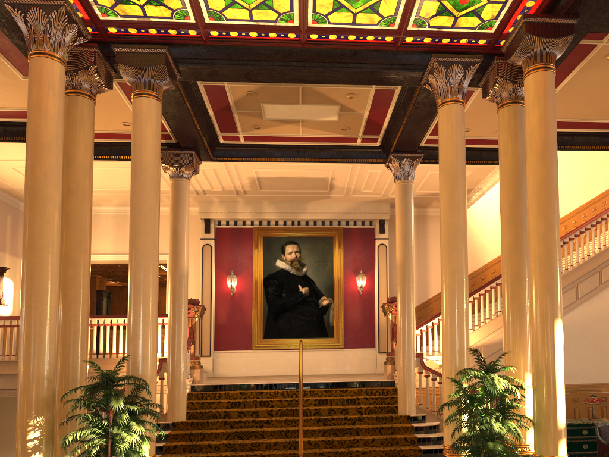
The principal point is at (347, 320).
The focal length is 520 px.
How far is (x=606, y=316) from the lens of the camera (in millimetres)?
11550

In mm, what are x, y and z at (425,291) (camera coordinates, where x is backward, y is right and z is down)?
(-15095, 2333, -841)

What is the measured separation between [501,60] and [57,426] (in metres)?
7.09

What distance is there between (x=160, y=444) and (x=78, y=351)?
3.07 meters

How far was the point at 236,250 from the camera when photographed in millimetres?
14484

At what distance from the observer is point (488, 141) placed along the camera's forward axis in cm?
1017

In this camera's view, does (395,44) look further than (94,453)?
Yes

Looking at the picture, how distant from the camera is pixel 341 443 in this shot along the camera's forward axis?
29.1 feet

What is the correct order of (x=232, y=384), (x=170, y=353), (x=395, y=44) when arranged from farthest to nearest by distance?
(x=232, y=384) → (x=170, y=353) → (x=395, y=44)

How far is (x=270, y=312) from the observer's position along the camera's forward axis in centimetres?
1443

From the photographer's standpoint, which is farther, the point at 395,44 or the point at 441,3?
the point at 395,44

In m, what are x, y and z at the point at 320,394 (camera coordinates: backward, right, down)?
(-10.33, -0.48, 1.47)

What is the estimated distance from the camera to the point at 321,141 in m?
9.99

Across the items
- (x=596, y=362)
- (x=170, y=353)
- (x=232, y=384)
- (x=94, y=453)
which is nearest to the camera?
(x=94, y=453)

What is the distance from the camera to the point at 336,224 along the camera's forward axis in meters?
14.8

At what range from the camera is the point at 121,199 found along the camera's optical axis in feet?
45.3

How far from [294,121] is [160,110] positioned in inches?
120

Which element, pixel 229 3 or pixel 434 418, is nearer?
pixel 229 3

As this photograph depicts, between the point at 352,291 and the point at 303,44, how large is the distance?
8.45 m

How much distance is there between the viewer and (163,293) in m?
19.7

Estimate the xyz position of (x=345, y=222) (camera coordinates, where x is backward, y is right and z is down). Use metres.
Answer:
(-14.81, -0.02, -2.82)

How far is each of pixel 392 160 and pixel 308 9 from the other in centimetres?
401

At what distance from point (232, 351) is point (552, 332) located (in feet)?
33.1
